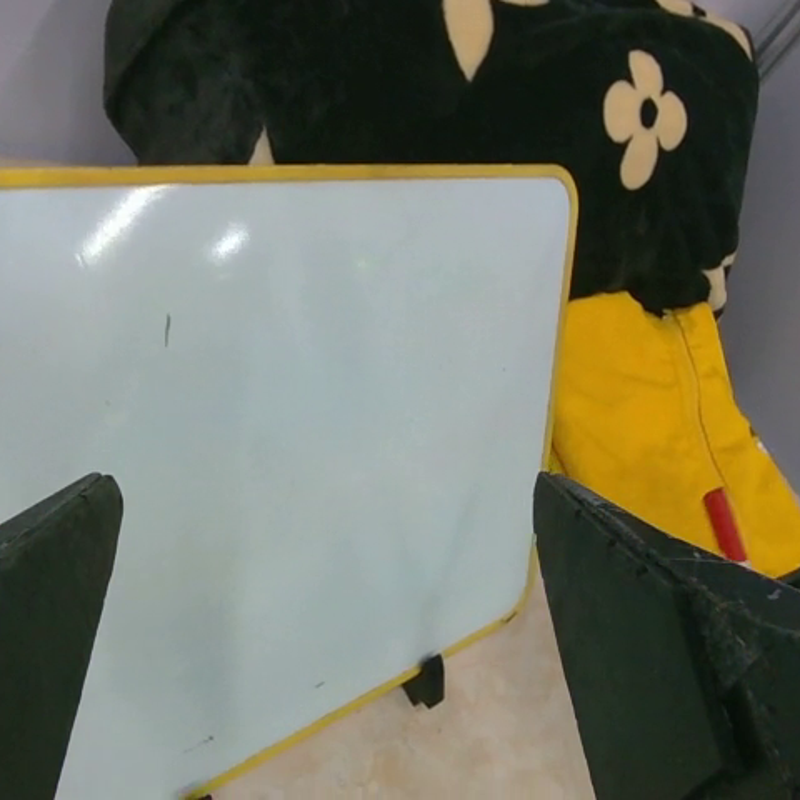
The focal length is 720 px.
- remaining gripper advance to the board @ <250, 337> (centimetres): 12.0
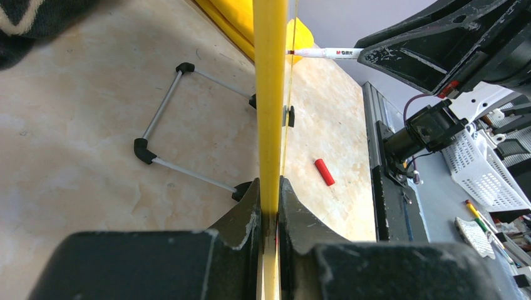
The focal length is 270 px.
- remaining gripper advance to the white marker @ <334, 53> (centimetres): 14.5
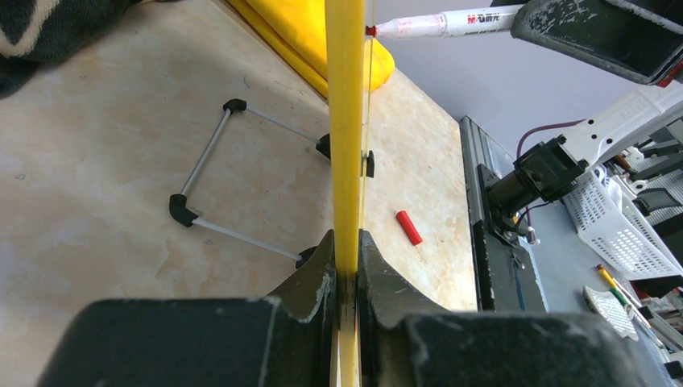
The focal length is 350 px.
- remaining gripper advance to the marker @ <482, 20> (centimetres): 6.3
